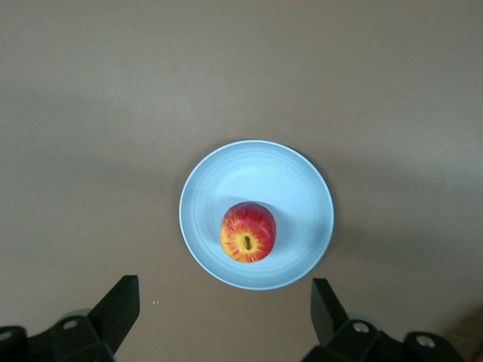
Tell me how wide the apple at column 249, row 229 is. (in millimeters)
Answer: roughly 64 millimeters
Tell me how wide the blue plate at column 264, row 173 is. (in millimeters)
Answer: roughly 198 millimeters
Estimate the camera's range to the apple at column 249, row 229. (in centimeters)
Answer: roughly 33.6 centimeters
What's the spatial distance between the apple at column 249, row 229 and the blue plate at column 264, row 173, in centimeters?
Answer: roughly 8.5 centimeters
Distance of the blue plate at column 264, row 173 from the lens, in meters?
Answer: roughly 0.384 meters
